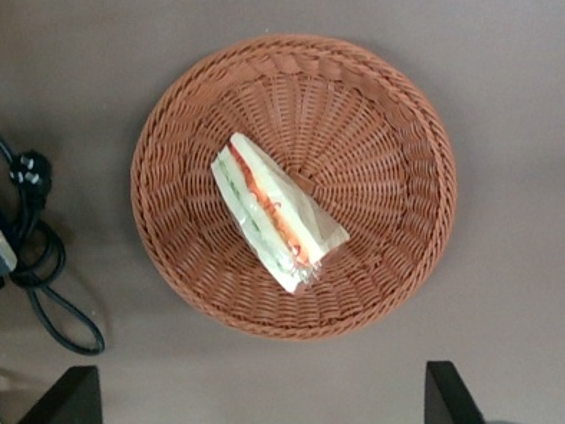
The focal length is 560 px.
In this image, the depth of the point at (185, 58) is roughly 516 mm.
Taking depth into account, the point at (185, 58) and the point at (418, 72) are 216 mm apart.
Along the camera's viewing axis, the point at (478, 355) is 621 mm out.
